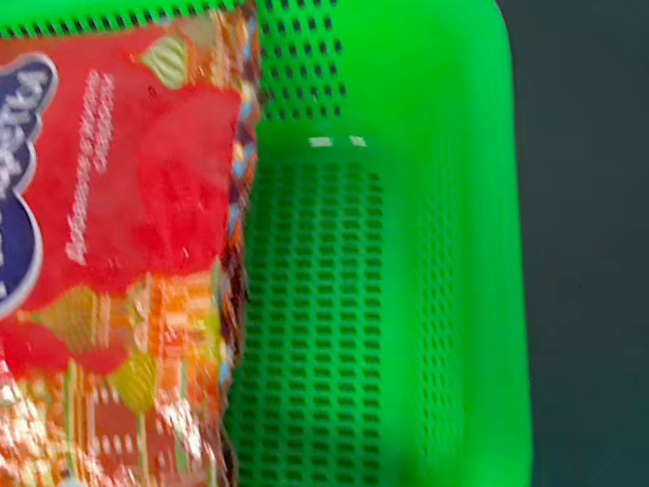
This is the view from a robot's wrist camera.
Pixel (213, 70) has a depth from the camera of twelve inches.
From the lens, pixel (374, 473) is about twelve inches away.
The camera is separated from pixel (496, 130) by eleven inches.
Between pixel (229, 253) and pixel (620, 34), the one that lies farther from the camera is pixel (620, 34).
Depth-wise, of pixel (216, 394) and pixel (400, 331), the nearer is pixel (216, 394).
